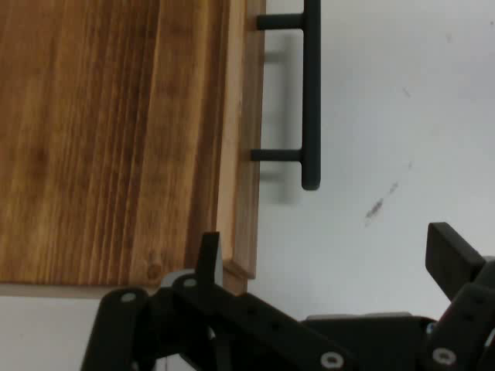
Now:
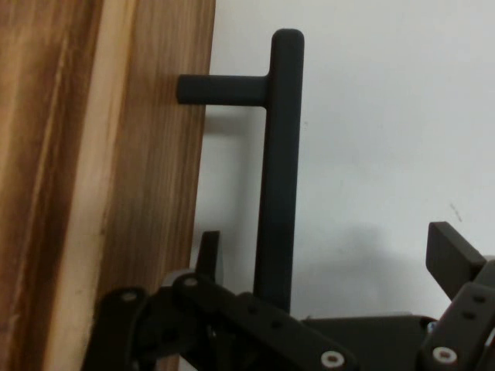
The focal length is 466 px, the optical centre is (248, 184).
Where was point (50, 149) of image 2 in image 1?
[222, 25]
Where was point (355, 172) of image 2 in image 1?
[349, 76]
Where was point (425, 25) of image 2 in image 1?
out of view
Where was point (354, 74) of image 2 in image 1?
[346, 25]
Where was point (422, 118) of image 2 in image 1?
[385, 46]
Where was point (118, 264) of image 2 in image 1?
[245, 81]
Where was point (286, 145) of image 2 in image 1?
[314, 43]
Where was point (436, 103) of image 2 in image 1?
[392, 38]
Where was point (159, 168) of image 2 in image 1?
[252, 55]
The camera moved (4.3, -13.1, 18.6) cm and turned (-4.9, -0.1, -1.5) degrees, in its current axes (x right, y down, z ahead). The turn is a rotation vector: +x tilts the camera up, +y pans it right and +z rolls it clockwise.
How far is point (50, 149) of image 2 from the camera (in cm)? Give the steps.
Same point in image 1: (222, 25)
Lens distortion: small
Corrected for the turn = (222, 25) rotated by (4.9, 0.1, 1.5) degrees = (227, -22)
Disparity in x = 227 - 50 = 177 px
Pixels from centre = 227 - 248 = -21 px
Depth = (focal length * move right - pixels from centre * move ahead) / disparity = (466 * 4.3 - (-21) * 18.6) / 177 = (2003.8 - (-390.6)) / 177 = 2394.4 / 177 = 13.5 cm
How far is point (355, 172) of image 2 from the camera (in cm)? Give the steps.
Same point in image 1: (349, 76)
Lens distortion: small
Corrected for the turn = (349, 76) rotated by (4.9, 0.1, 1.5) degrees = (356, 36)
Disparity in y = 36 - 172 = -136 px
Pixels from centre = 36 - 184 = -148 px
Depth = (focal length * move down - pixels from centre * move ahead) / disparity = (466 * (-13.1) - (-148) * 18.6) / (-136) = (-6104.6 - (-2752.8)) / (-136) = -3351.8 / (-136) = 24.6 cm
